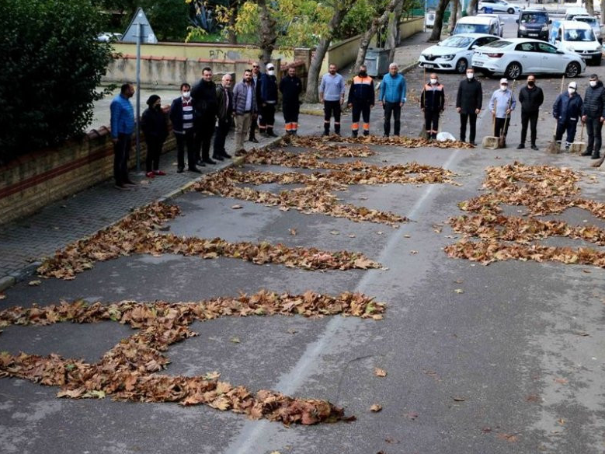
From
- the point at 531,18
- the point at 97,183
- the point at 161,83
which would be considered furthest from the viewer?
the point at 531,18

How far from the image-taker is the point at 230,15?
29.7 metres

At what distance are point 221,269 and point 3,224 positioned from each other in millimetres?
3682

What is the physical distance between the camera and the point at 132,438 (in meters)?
7.30

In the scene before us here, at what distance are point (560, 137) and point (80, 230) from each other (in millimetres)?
12644

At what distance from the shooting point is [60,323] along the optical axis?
9936mm

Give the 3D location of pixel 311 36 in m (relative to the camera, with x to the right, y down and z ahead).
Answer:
(0.30, -6.16, 30.27)

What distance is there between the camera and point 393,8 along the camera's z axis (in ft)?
96.9

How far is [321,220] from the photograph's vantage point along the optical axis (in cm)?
1490

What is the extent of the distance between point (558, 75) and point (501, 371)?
31273 millimetres

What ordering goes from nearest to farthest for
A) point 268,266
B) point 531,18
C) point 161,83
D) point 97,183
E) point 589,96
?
point 268,266 → point 97,183 → point 589,96 → point 161,83 → point 531,18

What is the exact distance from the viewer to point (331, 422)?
767cm

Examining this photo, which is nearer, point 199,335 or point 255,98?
point 199,335

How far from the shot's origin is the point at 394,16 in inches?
1231

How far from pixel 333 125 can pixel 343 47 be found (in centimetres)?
1454

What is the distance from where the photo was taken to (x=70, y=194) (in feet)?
51.1

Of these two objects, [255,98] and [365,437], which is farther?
[255,98]

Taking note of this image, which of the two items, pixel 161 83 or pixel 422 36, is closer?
pixel 161 83

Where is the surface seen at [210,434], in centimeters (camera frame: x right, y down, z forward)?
(-73, 164, 739)

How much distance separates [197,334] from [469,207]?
7390 mm

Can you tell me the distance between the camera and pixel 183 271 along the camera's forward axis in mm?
11907

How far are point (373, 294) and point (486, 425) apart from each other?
366 cm

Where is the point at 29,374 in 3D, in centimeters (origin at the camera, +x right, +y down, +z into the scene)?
(-249, 134, 848)
